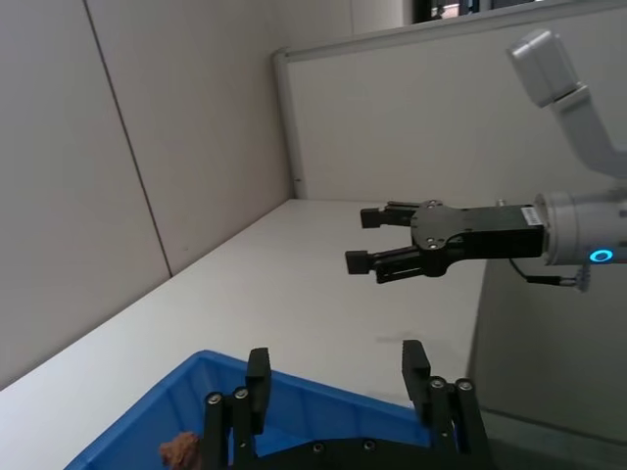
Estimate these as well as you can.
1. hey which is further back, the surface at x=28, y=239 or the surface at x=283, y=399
surface at x=28, y=239
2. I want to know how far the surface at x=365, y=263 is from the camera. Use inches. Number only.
11.9
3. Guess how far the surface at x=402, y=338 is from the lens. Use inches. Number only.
18.0
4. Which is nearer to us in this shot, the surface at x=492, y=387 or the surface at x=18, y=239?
surface at x=18, y=239
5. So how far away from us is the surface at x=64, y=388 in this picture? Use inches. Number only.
17.3
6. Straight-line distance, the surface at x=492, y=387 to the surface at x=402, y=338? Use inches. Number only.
25.9
